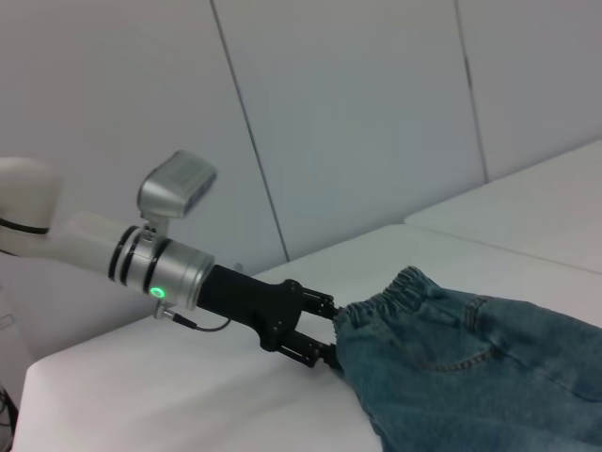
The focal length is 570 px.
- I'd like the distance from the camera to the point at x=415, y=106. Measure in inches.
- 36.0 in.
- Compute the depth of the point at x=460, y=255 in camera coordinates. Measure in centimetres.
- 73.6 cm.
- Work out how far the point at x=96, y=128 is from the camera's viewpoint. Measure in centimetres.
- 75.9 cm.
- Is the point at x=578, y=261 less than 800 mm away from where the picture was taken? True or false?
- True.
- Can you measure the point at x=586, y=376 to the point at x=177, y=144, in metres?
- 0.583 m.
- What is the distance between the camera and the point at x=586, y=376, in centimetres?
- 43.0 cm.
